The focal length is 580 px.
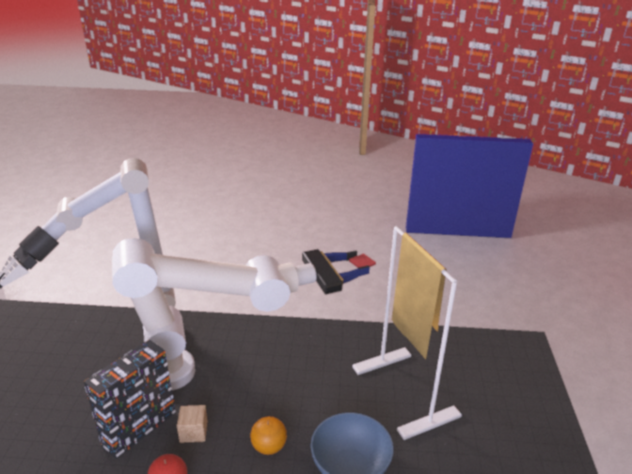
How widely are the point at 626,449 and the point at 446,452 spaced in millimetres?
1311

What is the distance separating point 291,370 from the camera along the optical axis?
152.1 cm

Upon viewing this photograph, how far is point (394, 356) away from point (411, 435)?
25.0 cm

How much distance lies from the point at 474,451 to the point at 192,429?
25.05 inches

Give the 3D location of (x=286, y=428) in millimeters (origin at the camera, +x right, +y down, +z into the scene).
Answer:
(-69, 447, 1364)

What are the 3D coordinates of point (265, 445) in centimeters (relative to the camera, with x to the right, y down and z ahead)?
(-10.9, 45.1, 126.3)

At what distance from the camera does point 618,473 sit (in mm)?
2127

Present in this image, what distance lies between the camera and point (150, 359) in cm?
126.1

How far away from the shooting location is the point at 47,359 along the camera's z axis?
1.541 m

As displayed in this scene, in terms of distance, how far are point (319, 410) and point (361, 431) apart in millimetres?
128

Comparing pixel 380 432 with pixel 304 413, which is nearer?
pixel 380 432

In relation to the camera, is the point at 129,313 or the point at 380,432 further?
the point at 129,313

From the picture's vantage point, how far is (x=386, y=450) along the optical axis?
127.5 centimetres

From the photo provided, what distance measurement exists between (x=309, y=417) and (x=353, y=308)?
1520 mm

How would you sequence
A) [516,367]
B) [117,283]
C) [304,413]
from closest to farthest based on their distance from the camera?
[117,283] < [304,413] < [516,367]

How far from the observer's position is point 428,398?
1447mm

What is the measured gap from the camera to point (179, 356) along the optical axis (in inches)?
57.22

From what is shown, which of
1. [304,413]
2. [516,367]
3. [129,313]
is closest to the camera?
[304,413]

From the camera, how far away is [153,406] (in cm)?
132.5

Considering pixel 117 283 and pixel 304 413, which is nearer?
pixel 117 283

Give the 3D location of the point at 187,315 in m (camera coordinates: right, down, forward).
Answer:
(-0.373, 0.229, 1.699)

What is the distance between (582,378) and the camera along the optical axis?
99.31 inches

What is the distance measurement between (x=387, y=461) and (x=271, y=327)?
0.543 metres
